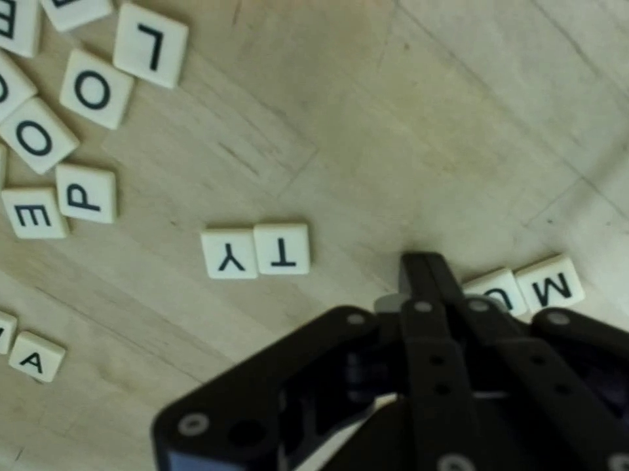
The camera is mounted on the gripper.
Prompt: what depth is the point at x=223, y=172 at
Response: That's 16.0 cm.

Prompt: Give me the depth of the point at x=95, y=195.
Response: Approximately 16.4 cm.

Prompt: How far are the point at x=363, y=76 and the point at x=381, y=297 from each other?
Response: The distance is about 7.8 cm.

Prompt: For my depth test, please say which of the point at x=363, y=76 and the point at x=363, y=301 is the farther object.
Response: The more distant is the point at x=363, y=301.

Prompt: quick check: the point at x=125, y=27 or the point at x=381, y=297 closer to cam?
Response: The point at x=125, y=27 is in front.

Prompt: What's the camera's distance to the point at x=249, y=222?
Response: It's 16.7 cm away.

